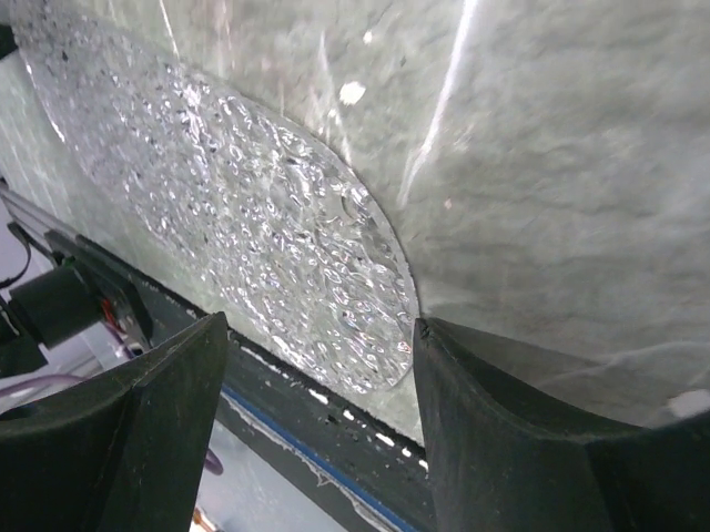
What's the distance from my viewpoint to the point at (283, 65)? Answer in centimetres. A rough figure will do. 14 centimetres.
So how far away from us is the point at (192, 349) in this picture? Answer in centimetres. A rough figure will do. 11 centimetres from the camera.
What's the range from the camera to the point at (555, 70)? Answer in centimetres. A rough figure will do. 9 centimetres, roughly.
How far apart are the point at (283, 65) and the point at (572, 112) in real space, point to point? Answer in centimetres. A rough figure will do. ~8 centimetres
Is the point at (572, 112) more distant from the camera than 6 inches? No
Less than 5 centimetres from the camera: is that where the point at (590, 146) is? No
